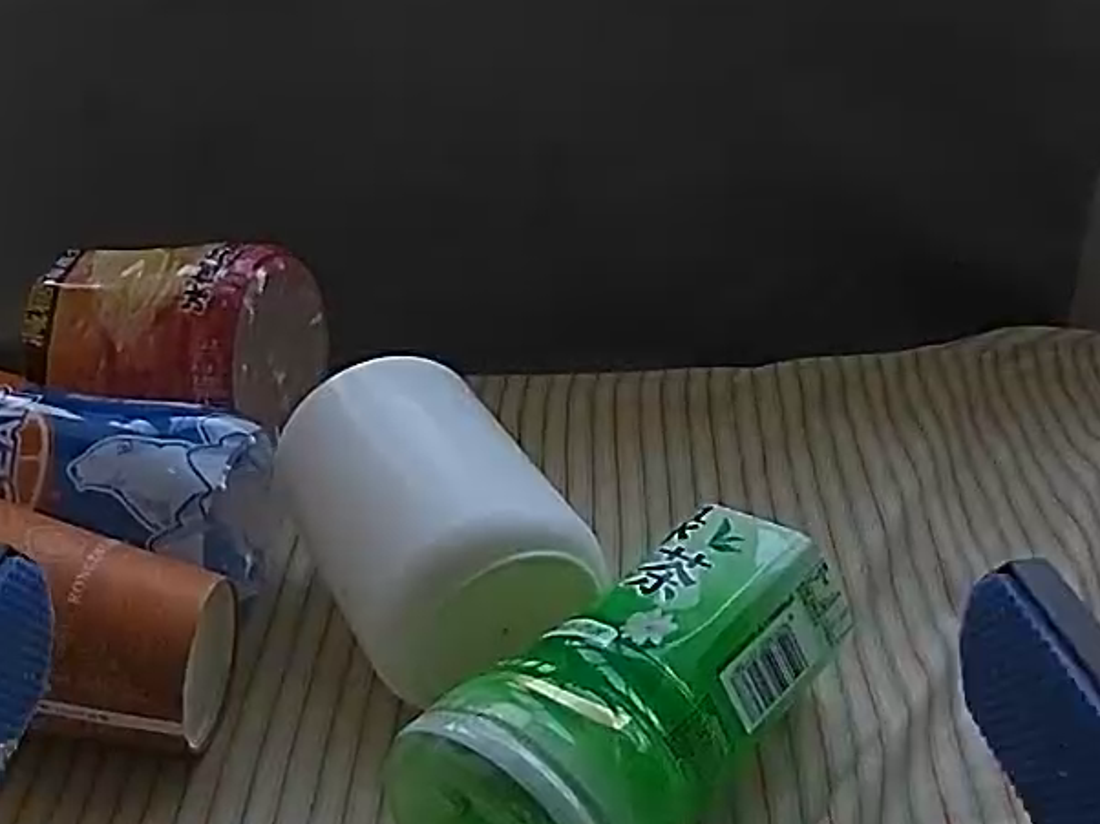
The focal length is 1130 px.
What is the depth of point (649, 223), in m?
0.477
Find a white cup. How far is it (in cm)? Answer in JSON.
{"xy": [444, 545], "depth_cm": 27.2}
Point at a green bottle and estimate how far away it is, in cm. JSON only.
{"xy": [556, 784], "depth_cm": 20.4}
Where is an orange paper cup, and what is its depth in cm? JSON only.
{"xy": [139, 627], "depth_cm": 26.7}
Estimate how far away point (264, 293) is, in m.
0.384
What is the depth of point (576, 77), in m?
0.456
